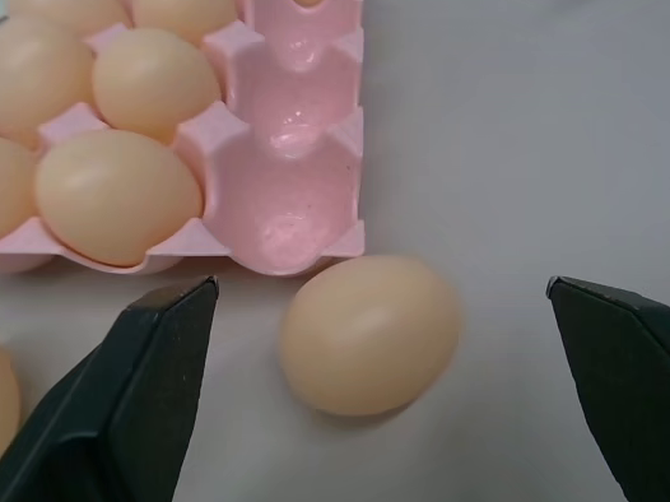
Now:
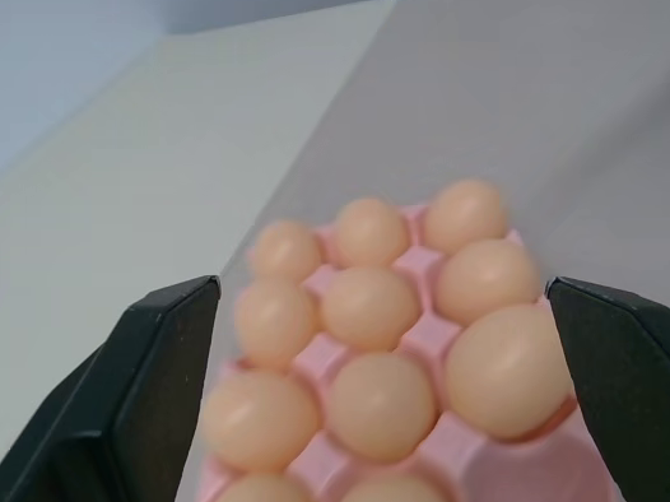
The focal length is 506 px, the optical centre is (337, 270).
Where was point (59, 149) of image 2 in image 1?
out of view
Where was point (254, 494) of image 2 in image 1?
[38, 28]
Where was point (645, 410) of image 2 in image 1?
on the gripper
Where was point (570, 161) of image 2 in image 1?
out of view
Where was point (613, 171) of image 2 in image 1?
out of view
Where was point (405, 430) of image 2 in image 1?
[194, 16]
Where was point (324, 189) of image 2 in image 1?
out of view
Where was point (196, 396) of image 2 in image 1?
on the gripper
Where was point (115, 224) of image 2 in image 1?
out of view
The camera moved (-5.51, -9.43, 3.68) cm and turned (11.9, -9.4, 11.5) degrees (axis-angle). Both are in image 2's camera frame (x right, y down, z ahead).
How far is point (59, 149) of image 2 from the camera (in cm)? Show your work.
Match in image 1: out of view, so can't triangulate
Depth: about 55.2 cm
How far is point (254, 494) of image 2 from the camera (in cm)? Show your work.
Match in image 1: (38, 28)
Lens distortion: small
With the camera's turn undone = (38, 28) rotated by (-11.9, 9.4, -11.5) degrees = (128, 207)
Parallax in y = 207 - 494 = -287 px
Pixels from centre = 207 - 270 = -63 px
Depth = (focal length * move down - pixels from centre * move ahead) / parallax = (506 * (-9.43) - (-63) * 3.68) / (-287) = (-4771.58 - (-231.84)) / (-287) = -4539.74 / (-287) = 15.8 cm
